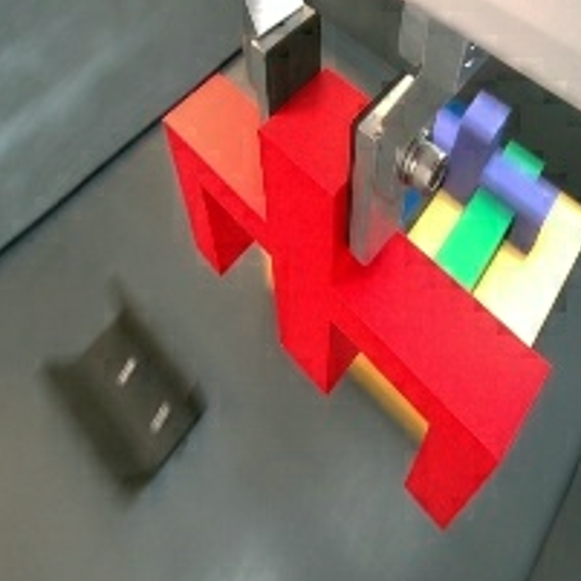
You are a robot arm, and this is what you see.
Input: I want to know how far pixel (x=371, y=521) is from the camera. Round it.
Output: Approximately 38 cm.
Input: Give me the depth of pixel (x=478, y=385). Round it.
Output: Somewhere near 14 cm.
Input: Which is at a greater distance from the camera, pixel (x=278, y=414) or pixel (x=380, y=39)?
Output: Pixel (x=380, y=39) sits farther back.
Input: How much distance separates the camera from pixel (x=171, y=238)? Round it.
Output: Roughly 50 cm from the viewpoint.
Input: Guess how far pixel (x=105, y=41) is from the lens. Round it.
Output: Its depth is about 53 cm.
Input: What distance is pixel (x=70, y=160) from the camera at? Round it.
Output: Looks like 52 cm.
